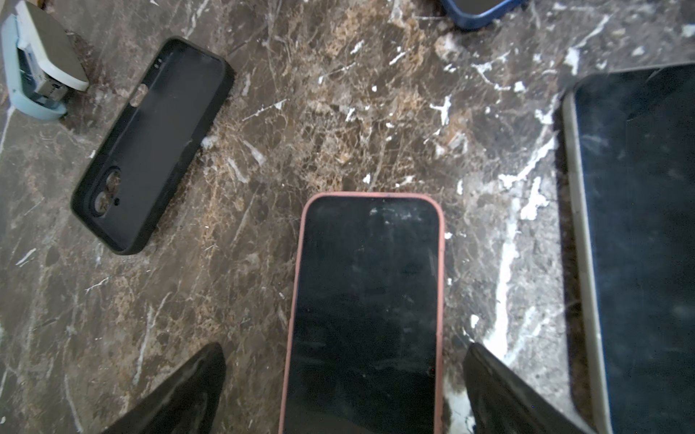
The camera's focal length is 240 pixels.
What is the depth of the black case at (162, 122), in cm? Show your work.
True size ≈ 15.3 cm
Endpoints: (99, 237), (203, 49)
Size in the image = √((203 - 99)² + (237 - 49)²) = 215 px
Depth = focal length × true size / size in the image = 240 × 15.3 / 215 = 17.1 cm
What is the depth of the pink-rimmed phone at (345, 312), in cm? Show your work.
True size ≈ 7.4 cm
Endpoints: (291, 312), (442, 314)
Size in the image = √((442 - 291)² + (314 - 312)²) = 151 px
Depth = focal length × true size / size in the image = 240 × 7.4 / 151 = 11.8 cm
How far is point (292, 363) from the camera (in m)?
0.124
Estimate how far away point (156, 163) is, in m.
0.180
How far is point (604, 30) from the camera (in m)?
0.117
